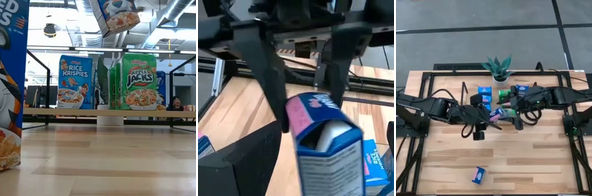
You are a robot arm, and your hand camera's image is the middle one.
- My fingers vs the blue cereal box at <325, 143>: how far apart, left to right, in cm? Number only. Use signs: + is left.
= +0.7
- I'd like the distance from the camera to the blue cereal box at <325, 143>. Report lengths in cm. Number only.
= 9.3
